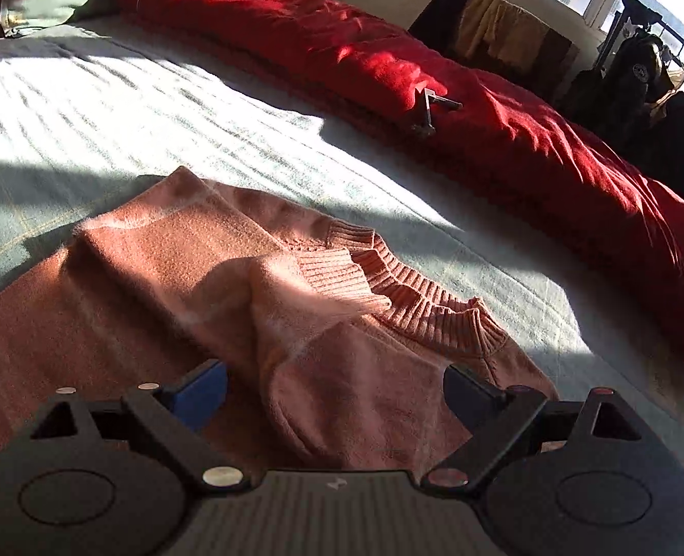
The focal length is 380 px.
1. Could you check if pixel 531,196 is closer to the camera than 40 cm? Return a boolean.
false
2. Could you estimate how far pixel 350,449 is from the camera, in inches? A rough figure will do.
8 in
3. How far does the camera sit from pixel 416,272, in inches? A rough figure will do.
15 in
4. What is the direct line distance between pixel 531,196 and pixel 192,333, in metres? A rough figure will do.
0.55 m
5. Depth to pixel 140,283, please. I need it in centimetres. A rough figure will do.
24 cm
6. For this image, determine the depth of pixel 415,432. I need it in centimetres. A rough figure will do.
24 cm
